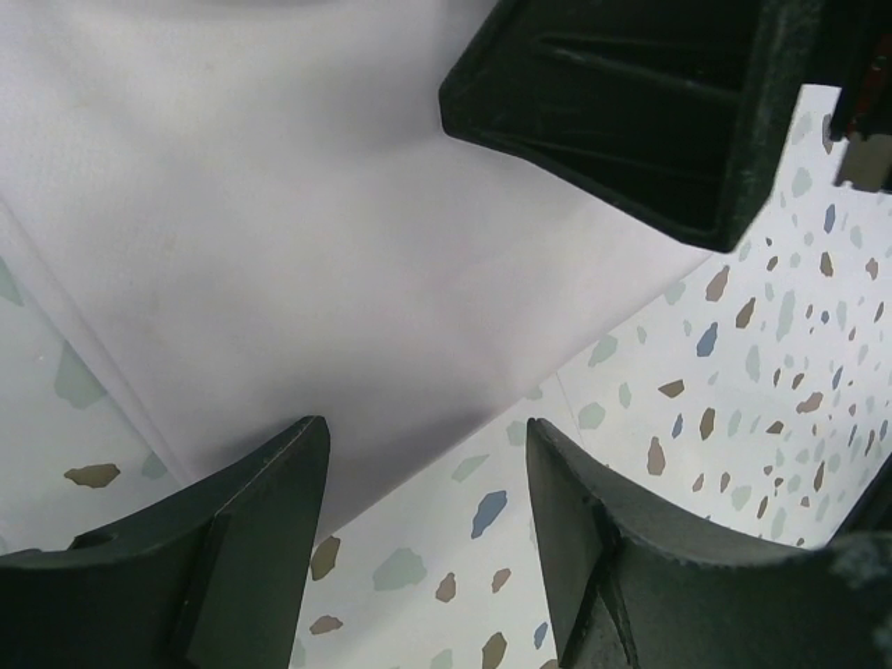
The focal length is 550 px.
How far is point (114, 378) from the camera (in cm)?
12.5
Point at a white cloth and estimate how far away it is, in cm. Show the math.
Pixel: (245, 216)
Edges: (75, 347), (470, 36)
Size in the image = √((470 - 75)² + (347 - 36)²) = 503 px
True size ≈ 13.3 cm
Distance = focal length × true size / size in the image = 550 × 13.3 / 503 = 14.5 cm
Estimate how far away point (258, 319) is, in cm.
14.0
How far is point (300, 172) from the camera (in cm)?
14.0
